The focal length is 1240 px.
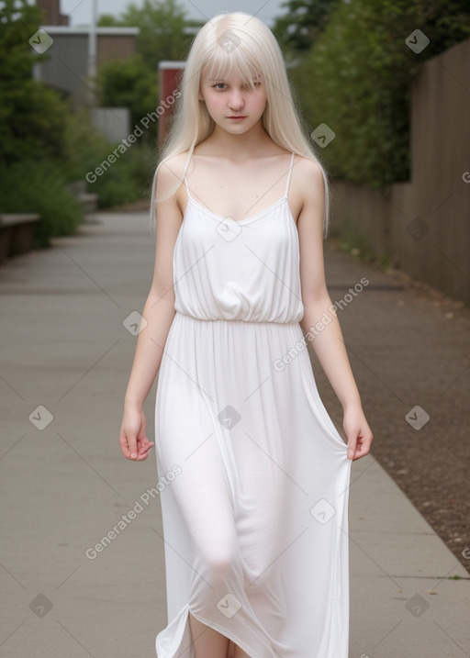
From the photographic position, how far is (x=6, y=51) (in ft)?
69.3

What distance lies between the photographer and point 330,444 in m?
3.04

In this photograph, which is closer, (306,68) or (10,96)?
(10,96)

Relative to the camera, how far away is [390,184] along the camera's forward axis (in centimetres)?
1877

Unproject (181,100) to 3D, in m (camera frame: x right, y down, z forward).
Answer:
(-0.14, -0.58, 3.15)

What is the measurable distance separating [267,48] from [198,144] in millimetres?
339

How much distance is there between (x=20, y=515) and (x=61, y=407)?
2.24 meters

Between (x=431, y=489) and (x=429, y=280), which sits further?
(x=429, y=280)

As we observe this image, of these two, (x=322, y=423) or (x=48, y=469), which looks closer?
(x=322, y=423)

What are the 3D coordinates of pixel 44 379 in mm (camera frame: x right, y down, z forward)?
(-1283, 340, 8320)

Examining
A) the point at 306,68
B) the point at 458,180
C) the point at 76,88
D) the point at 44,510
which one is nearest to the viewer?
the point at 44,510

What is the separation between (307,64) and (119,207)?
1603 centimetres

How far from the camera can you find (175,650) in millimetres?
2957

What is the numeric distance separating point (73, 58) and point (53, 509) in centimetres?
5886

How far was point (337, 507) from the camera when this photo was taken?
302cm

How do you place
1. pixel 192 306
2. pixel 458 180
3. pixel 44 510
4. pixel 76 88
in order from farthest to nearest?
pixel 76 88 > pixel 458 180 > pixel 44 510 > pixel 192 306

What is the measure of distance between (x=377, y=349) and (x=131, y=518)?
16.7 ft

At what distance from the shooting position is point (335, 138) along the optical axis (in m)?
21.8

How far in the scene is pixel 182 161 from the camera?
3053 millimetres

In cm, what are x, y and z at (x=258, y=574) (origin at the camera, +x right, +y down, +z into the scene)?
(6, 59, 297)

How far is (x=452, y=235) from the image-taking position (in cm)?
1381

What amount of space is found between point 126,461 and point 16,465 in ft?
1.76

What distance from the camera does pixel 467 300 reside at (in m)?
12.9
